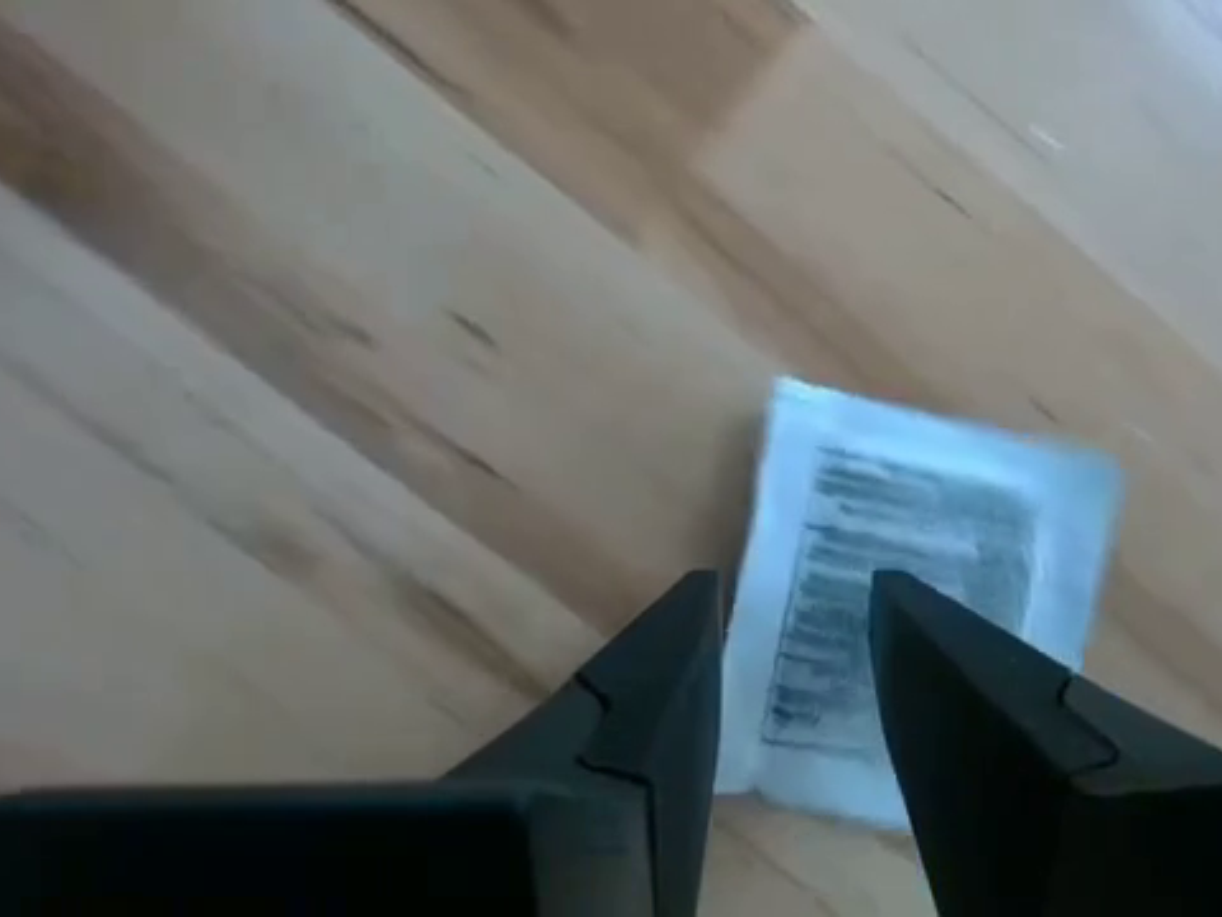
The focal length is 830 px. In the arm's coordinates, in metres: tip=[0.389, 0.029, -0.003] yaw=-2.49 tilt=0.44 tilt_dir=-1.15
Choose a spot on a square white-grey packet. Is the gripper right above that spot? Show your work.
Square white-grey packet: at (943, 551)
Going straight down, the gripper lands at: (802, 595)
Offset right in the image ≈ 0.021 m
Offset up in the image ≈ 0.006 m
Image right, in the arm's axes = (cos(yaw), sin(yaw)) = (cos(-2.49), sin(-2.49)) = (-0.795, -0.606)
Image up, in the arm's axes = (-sin(yaw), cos(yaw)) = (0.606, -0.795)
Move = offset right * image right + offset up * image up = 0.021 * (-0.795, -0.606) + 0.006 * (0.606, -0.795) = (-0.013, -0.017) m
Goal = tip + move = (0.389, 0.029) + (-0.013, -0.017) = (0.376, 0.012) m
Length of the move = sqrt((-0.013)^2 + (-0.017)^2) = 0.021 m
Lined up (within 0.02 m)? 0.021 >= 0.02, so no
